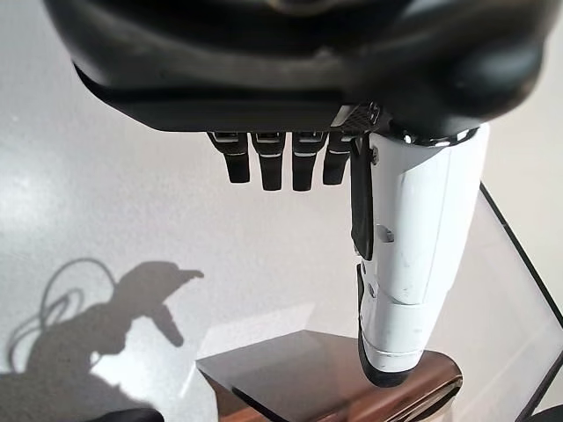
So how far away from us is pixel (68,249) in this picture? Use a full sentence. From the viewpoint of this photo, pixel (68,249) is 21 in away.
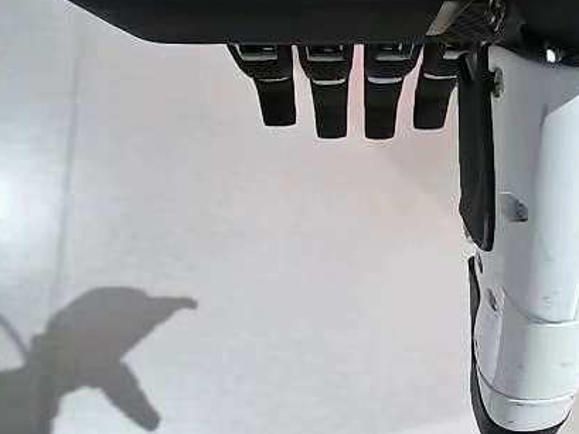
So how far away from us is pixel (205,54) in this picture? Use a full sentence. From the viewpoint of this photo, pixel (205,54) is 33 in away.
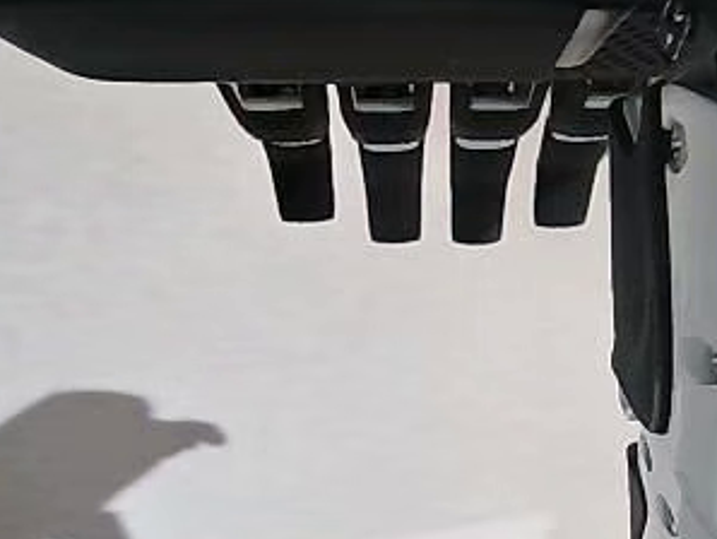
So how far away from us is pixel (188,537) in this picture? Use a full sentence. From the viewpoint of this photo, pixel (188,537) is 22 in away.
